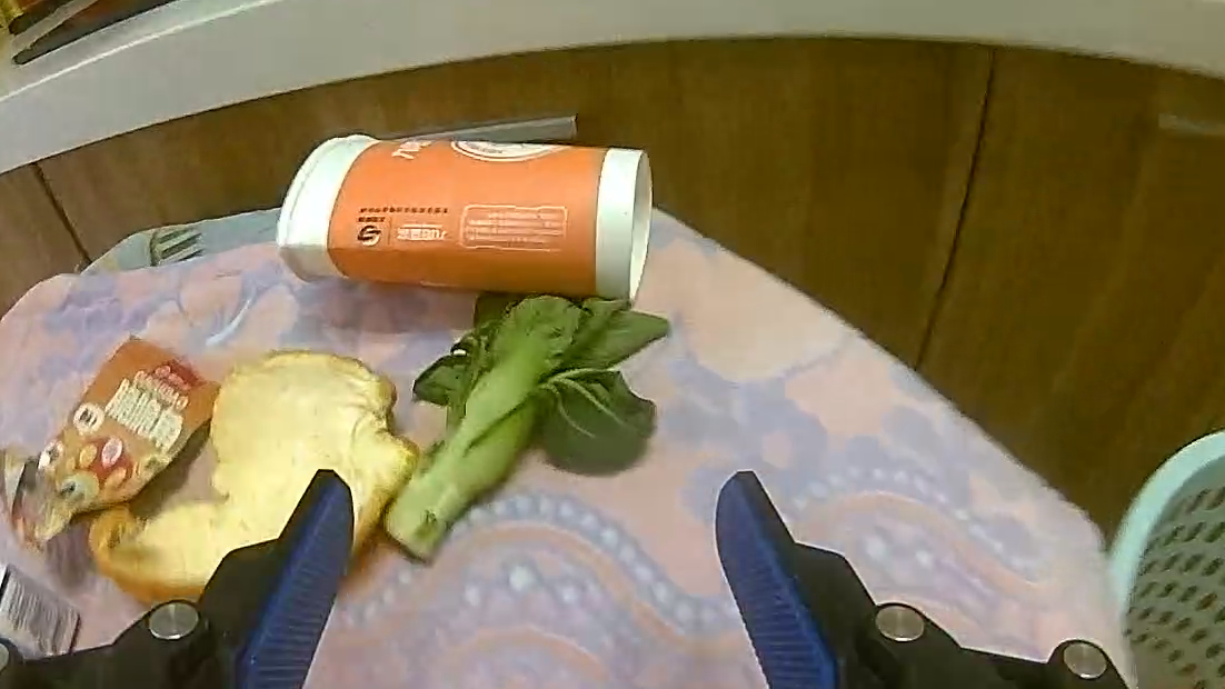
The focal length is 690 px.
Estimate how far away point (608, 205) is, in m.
0.21
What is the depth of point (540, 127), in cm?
33.3
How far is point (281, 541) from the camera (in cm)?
9.2
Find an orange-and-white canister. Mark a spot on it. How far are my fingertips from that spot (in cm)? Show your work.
Where the fingertips would meet: pixel (545, 510), depth ≈ 12.9 cm
Orange-and-white canister: pixel (397, 211), depth ≈ 21.9 cm
Forward = object depth - fingertip depth = 21.9 - 12.9 = 9.0 cm
Right of the fingertips ≈ -4.8 cm
Down from the fingertips ≈ -7.3 cm
Total distance = √(forward² + right² + down²) = √(9.0² + (-4.8)² + (-7.3)²) = 12.5 cm
